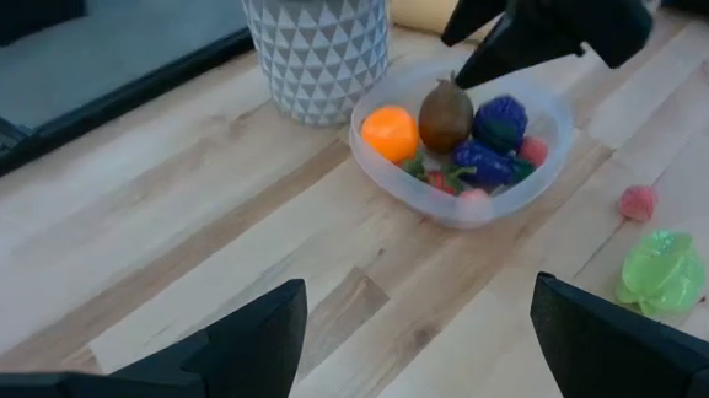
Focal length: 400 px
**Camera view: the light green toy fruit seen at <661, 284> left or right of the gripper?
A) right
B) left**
A)

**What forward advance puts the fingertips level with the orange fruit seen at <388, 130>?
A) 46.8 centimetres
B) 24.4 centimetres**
B)

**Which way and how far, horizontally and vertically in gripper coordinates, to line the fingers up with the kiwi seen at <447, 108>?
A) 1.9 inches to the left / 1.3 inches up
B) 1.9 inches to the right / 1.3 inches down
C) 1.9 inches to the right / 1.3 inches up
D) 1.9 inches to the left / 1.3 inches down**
C)

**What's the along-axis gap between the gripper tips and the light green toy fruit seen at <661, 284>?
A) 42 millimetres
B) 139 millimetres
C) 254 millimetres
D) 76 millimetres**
B)

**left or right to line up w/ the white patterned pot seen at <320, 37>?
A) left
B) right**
A)

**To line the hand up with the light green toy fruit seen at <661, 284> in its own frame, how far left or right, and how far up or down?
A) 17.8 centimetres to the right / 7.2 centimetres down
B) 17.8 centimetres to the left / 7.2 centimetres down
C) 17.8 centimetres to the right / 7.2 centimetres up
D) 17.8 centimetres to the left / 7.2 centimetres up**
A)

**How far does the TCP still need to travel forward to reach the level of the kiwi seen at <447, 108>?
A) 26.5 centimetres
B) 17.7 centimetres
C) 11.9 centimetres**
A)

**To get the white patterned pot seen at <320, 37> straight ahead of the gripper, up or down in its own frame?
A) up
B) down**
A)

